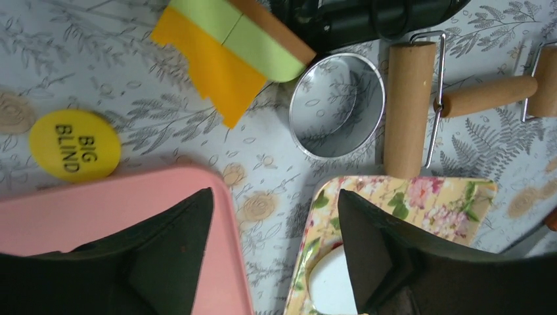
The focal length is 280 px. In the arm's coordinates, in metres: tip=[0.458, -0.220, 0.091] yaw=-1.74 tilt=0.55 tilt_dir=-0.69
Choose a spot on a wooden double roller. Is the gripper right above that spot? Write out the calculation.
Wooden double roller: at (470, 100)
Where the gripper would land: (248, 147)
Offset right in the image ≈ 0.175 m
Offset up in the image ≈ 0.033 m
Image right, in the arm's axes = (cos(yaw), sin(yaw)) = (cos(-1.74), sin(-1.74)) = (-0.168, -0.986)
Image up, in the arm's axes = (-sin(yaw), cos(yaw)) = (0.986, -0.168)
Move = offset right × image right + offset up × image up = 0.175 × (-0.168, -0.986) + 0.033 × (0.986, -0.168) = (0.003, -0.178) m
Goal = tip + move = (0.458, -0.220) + (0.003, -0.178) = (0.461, -0.398) m
Length of the move = √(0.003² + (-0.178)²) = 0.178 m
Lined up (within 0.02 m)? 0.178 ≥ 0.02, so no
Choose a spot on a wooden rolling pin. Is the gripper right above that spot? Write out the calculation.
Wooden rolling pin: at (410, 56)
Where the gripper would land: (248, 147)
Offset right in the image ≈ 0.109 m
Offset up in the image ≈ 0.066 m
Image right, in the arm's axes = (cos(yaw), sin(yaw)) = (cos(-1.74), sin(-1.74)) = (-0.168, -0.986)
Image up, in the arm's axes = (-sin(yaw), cos(yaw)) = (0.986, -0.168)
Move = offset right × image right + offset up × image up = 0.109 × (-0.168, -0.986) + 0.066 × (0.986, -0.168) = (0.047, -0.119) m
Goal = tip + move = (0.458, -0.220) + (0.047, -0.119) = (0.505, -0.339) m
Length of the move = √(0.047² + (-0.119)²) = 0.128 m
Lined up (within 0.02 m)? 0.128 ≥ 0.02, so no
